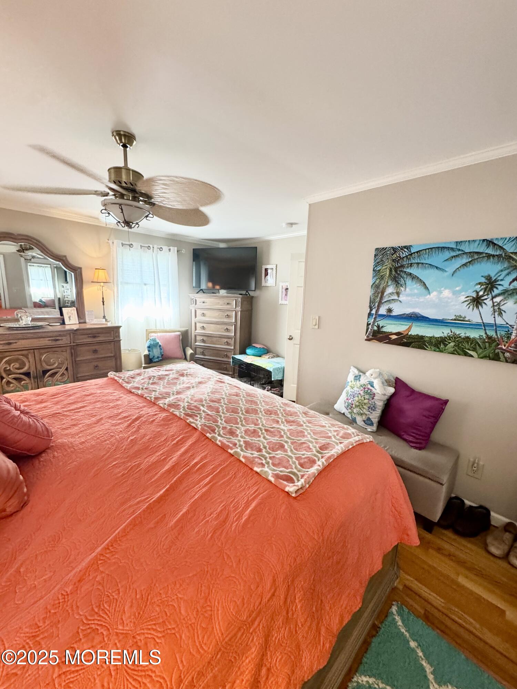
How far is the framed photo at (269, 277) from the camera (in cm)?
470.4
